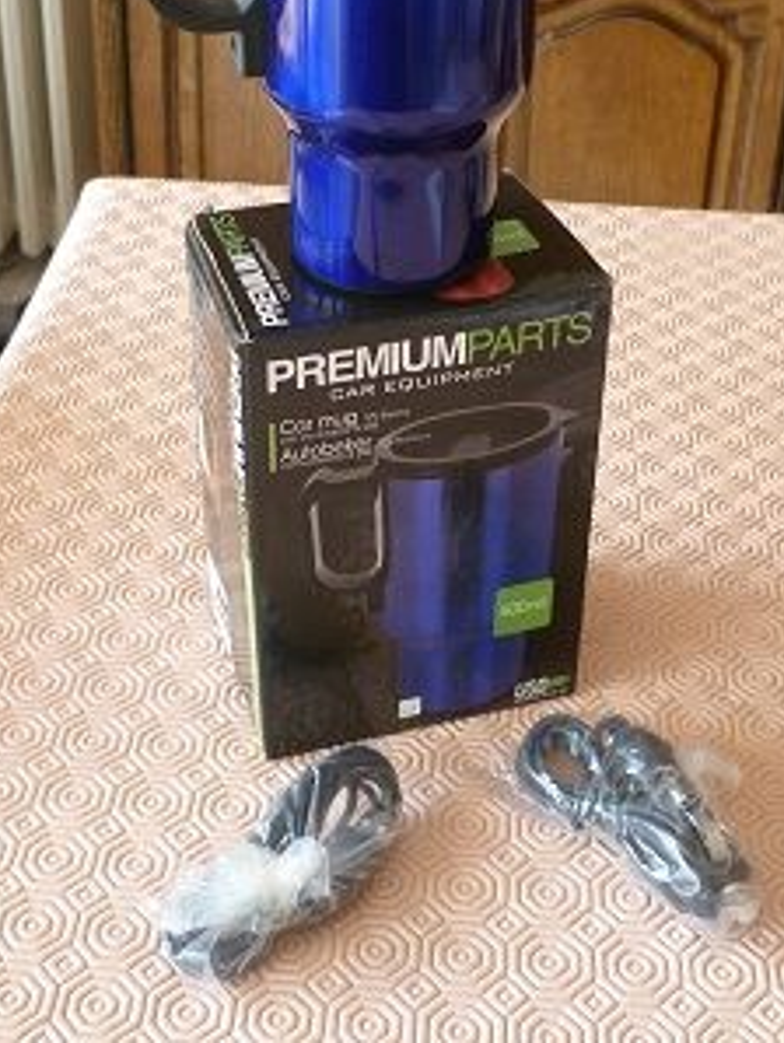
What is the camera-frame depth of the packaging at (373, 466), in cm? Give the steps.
Opposite edges: (283, 202), (283, 759)
Real span parallel to the image plane ~ 20.4 cm
Apparent span = 759 - 202 = 557 px
Focal length ~ 1580 px
Distance = focal length * real span / apparent span = 1580 * 20.4 / 557 = 57.9 cm
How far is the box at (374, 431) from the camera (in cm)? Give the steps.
Opposite edges: (284, 205), (284, 758)
Real span parallel to the image plane ~ 20.3 cm
Apparent span = 758 - 205 = 553 px
Distance = focal length * real span / apparent span = 1580 * 20.3 / 553 = 58.0 cm
